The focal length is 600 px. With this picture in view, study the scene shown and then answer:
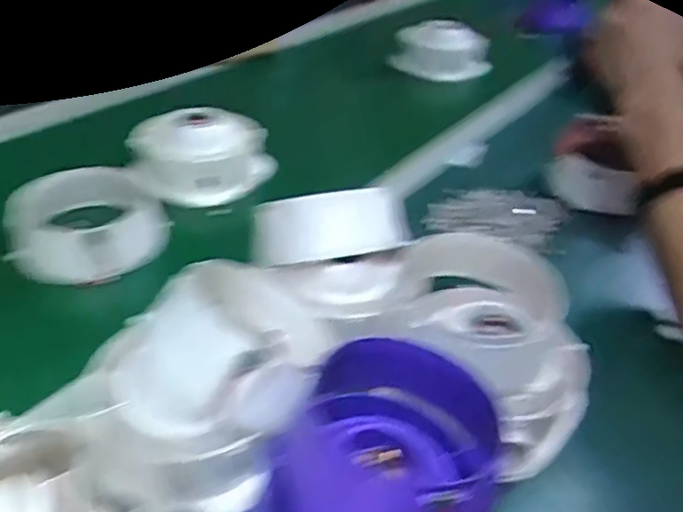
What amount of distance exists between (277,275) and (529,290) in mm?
192

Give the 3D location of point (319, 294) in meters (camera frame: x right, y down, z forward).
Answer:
(-0.017, 0.029, 0.462)

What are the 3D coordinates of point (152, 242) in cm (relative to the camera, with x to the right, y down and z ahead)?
(-18.3, -1.3, 58.0)

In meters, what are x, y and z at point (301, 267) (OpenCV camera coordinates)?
(-0.032, 0.009, 0.473)

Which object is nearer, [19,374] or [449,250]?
[449,250]

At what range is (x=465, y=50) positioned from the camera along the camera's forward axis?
97.1 cm

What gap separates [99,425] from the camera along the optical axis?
1.201 feet

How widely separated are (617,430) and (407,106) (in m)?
0.635

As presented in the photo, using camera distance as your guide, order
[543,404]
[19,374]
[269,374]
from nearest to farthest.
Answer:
[269,374] → [543,404] → [19,374]

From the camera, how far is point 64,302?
2.745 feet

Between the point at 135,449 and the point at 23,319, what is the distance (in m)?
0.539

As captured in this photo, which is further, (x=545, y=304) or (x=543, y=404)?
(x=545, y=304)

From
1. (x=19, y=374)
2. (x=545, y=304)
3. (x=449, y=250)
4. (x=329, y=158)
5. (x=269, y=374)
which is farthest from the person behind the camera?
(x=329, y=158)

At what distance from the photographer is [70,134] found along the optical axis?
0.784m

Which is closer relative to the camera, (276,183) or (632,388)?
(632,388)

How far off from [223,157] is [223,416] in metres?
0.371

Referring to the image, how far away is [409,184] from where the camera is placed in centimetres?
70.1

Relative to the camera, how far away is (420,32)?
993 millimetres

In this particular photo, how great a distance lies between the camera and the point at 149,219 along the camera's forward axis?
576 mm

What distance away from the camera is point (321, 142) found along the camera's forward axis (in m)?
1.162

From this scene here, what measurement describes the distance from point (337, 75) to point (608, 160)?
0.617 meters

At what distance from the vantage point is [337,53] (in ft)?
3.765

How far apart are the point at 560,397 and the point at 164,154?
46.7 cm
